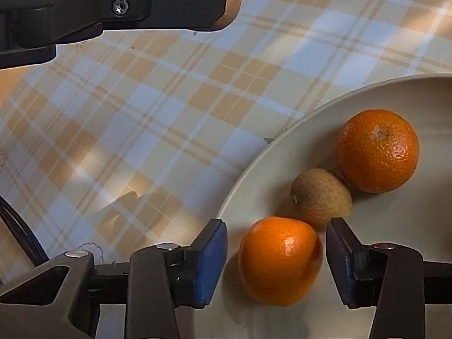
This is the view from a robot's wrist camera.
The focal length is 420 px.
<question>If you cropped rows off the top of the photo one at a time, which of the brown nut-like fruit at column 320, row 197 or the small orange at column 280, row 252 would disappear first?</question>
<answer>The brown nut-like fruit</answer>
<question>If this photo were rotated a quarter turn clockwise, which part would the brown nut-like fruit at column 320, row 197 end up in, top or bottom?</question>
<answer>Bottom</answer>
